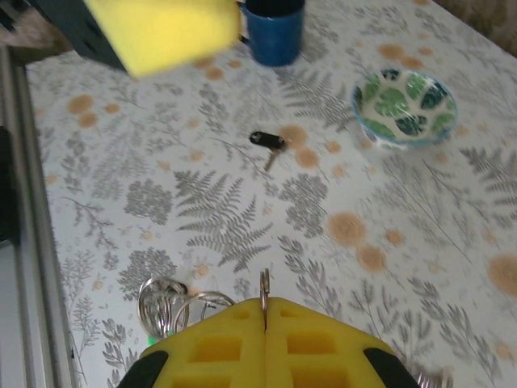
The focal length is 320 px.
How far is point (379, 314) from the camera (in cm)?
31.1
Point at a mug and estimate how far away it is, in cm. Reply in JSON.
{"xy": [275, 20], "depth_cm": 42.2}
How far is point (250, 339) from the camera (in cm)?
6.7
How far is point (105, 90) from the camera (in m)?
0.494
